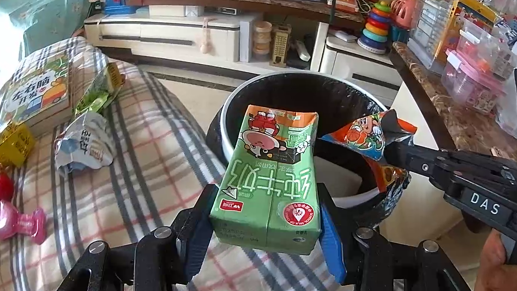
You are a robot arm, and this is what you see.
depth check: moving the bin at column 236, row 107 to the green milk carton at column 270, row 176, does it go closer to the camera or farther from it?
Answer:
closer
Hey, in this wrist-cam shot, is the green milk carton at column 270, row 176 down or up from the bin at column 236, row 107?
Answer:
down
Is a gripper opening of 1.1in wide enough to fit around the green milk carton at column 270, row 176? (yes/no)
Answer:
no
